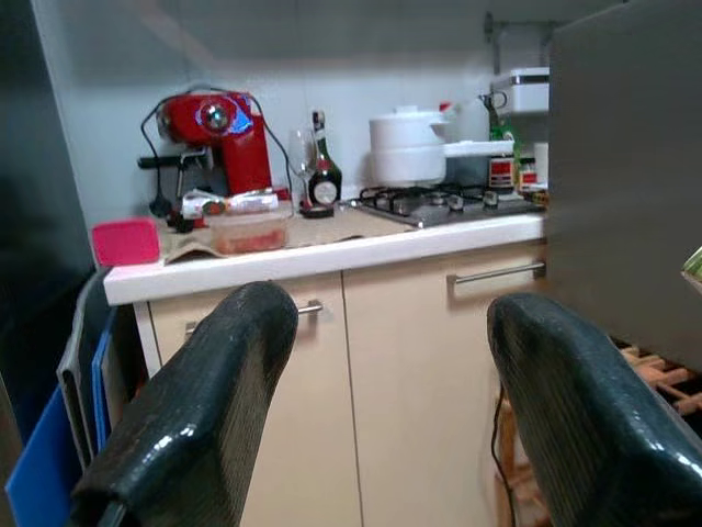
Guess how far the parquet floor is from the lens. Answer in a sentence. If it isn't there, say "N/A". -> N/A
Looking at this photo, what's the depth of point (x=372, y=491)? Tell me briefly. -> Looks like 34.1 inches.
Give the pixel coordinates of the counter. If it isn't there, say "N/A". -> (x=330, y=255)
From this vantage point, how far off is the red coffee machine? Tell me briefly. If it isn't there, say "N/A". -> Close to 37.3 inches.
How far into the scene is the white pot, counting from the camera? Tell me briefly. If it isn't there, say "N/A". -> Approximately 41.2 inches.
